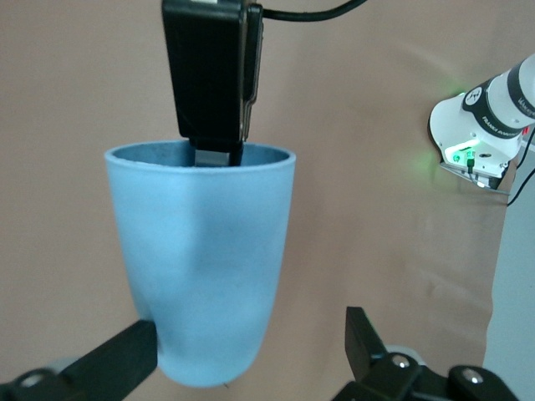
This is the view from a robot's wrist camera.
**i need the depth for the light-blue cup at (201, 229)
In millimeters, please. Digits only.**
130

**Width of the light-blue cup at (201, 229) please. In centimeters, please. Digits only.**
7.5

